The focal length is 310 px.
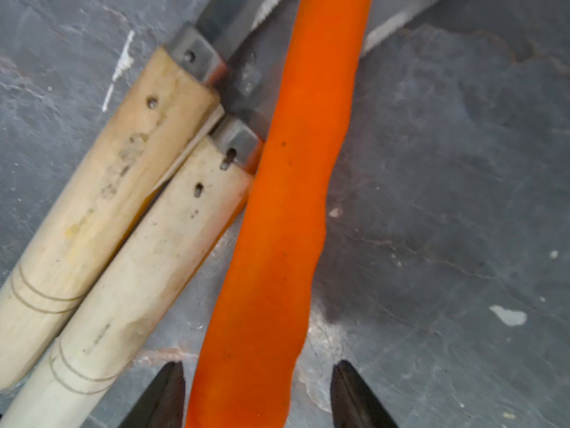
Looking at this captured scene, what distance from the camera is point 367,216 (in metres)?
0.102

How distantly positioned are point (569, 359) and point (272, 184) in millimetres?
114

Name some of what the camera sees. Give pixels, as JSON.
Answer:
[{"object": "small sickle", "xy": [278, 213]}]

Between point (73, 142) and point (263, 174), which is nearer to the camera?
point (263, 174)

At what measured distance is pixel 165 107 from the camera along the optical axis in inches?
3.01

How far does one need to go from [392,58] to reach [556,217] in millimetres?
66

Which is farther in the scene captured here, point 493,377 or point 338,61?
point 493,377

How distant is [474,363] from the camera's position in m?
0.114

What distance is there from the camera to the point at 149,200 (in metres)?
0.089

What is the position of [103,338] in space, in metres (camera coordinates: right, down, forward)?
(-0.054, 0.034, 0.089)

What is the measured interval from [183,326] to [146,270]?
41mm

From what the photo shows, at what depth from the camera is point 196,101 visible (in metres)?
0.079

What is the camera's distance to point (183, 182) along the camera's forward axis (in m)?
0.083

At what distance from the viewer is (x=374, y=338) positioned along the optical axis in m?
0.114

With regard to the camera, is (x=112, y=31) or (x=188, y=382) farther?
(x=188, y=382)

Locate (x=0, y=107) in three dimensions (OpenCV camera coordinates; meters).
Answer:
(-0.100, -0.035, 0.098)

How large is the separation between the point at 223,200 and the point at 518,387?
0.386ft

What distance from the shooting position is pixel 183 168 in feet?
0.279
